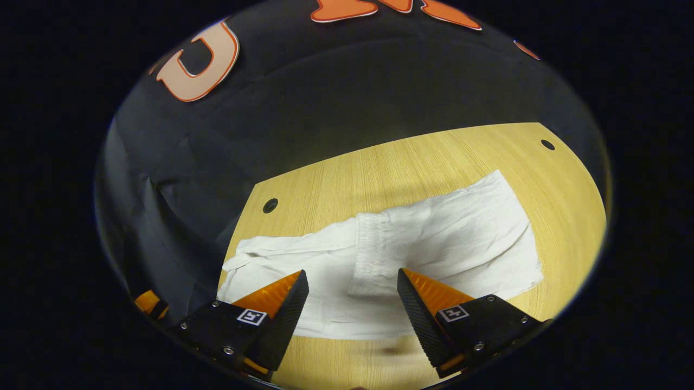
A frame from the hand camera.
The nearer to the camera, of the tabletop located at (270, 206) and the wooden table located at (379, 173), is the wooden table.
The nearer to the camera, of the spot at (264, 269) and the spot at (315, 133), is the spot at (264, 269).
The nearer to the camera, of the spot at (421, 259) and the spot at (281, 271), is the spot at (421, 259).
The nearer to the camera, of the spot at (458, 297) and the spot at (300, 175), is the spot at (458, 297).
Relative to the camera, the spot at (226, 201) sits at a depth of 56.9 cm.
